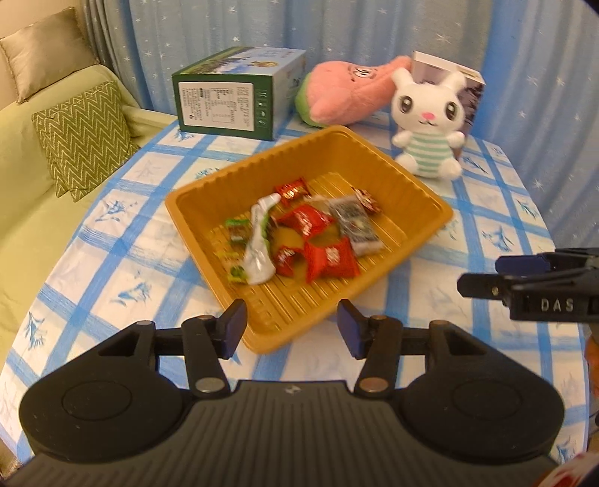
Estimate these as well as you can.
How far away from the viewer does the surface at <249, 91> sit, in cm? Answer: 42.5
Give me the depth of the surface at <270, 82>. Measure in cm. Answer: 40.7
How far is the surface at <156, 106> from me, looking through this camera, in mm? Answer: 1113
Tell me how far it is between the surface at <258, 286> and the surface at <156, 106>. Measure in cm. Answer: 121.8
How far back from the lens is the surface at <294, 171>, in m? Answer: 0.380
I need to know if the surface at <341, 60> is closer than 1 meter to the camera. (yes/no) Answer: Yes.
